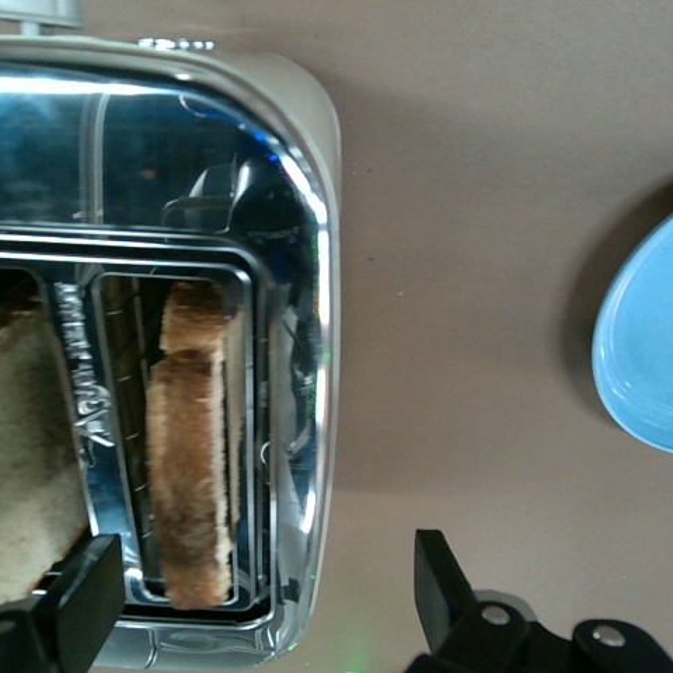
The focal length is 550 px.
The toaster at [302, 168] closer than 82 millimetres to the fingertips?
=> no
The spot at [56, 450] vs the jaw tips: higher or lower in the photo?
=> higher
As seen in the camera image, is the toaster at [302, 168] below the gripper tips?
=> no
